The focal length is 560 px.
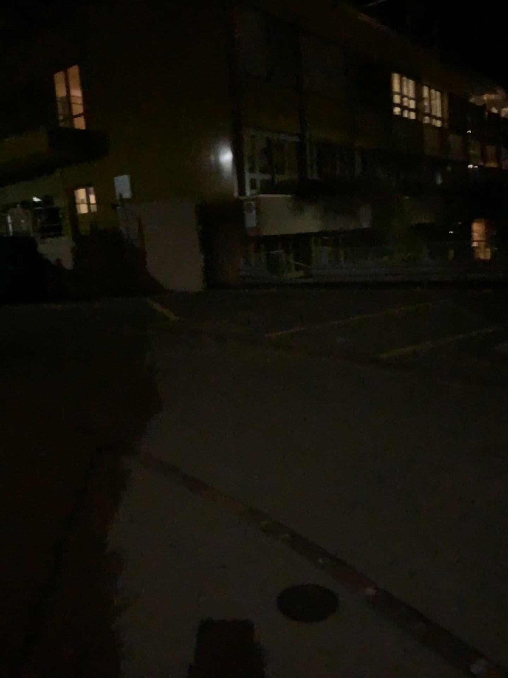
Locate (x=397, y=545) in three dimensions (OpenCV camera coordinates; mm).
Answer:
(724, 1074, 2836)

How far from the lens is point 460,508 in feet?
10.5

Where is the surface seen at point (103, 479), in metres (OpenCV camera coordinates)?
(-1.03, 1.01, 3.88)

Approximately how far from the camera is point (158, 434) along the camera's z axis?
4734mm

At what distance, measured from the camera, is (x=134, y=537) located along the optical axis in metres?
3.06

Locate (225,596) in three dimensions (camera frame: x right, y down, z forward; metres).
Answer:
(-0.12, 1.17, 2.50)

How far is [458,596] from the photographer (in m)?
2.44

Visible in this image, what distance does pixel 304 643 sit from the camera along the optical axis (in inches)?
86.8

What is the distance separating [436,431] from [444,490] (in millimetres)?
1045

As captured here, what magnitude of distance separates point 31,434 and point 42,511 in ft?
5.02

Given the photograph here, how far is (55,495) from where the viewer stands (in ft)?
12.0

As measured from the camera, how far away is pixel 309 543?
2916mm

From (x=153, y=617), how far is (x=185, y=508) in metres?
1.01

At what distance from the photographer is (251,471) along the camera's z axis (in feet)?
12.7

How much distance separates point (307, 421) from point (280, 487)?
1296 millimetres

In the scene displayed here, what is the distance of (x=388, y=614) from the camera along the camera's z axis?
233cm
